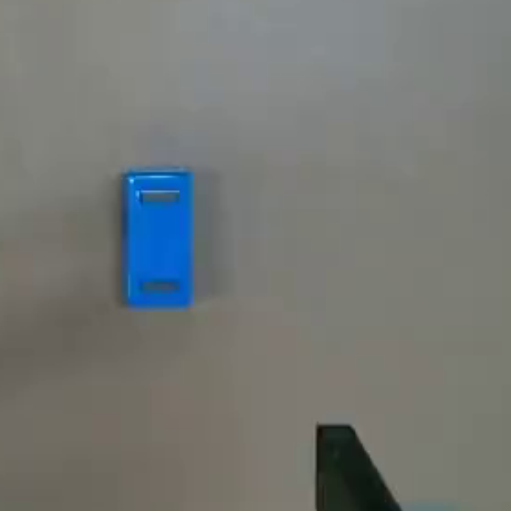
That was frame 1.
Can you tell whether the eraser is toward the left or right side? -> Left
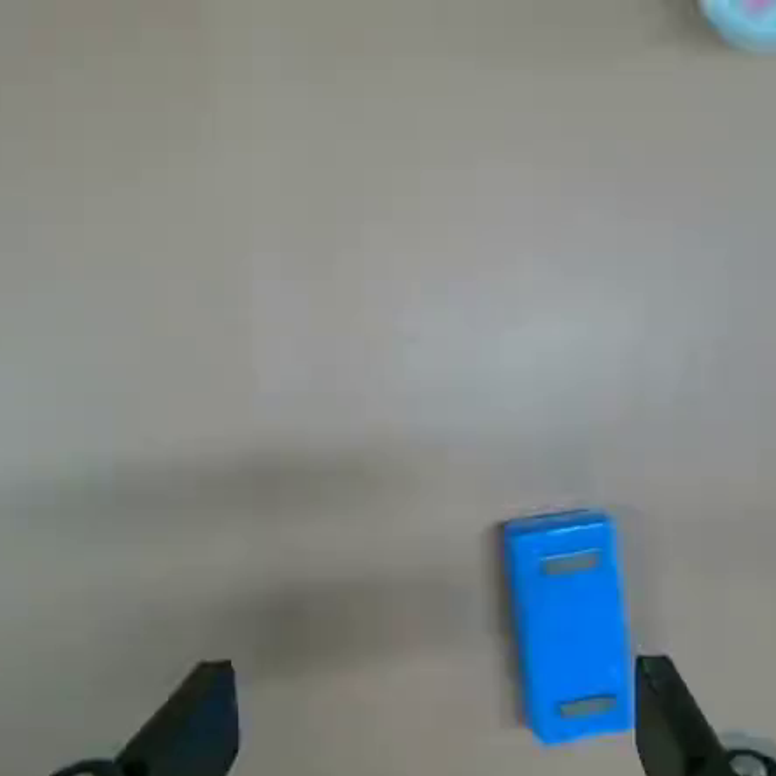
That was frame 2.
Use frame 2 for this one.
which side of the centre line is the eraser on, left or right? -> Right
